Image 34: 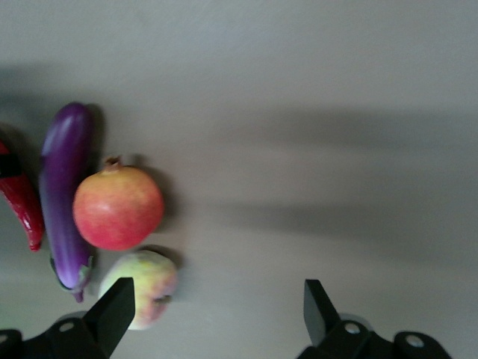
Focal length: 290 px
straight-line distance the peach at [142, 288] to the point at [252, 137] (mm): 182
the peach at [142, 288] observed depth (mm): 283
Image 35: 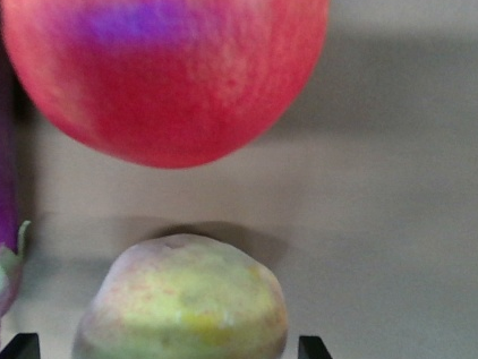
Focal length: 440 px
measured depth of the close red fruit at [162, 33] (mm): 74
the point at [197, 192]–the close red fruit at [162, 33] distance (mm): 100
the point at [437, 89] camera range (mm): 152
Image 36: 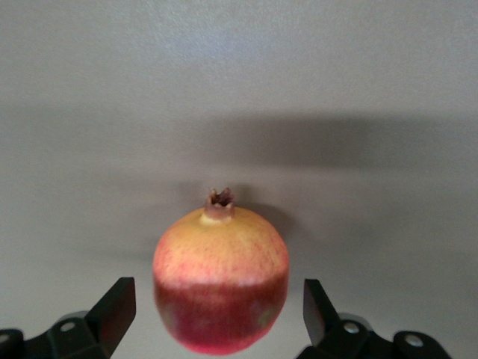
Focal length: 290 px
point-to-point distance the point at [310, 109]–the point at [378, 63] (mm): 42
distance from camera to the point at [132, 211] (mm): 198
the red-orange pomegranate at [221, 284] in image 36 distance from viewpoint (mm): 127
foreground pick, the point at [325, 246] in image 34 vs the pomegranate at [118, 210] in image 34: pomegranate at [118, 210] in image 34
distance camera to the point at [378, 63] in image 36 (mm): 152
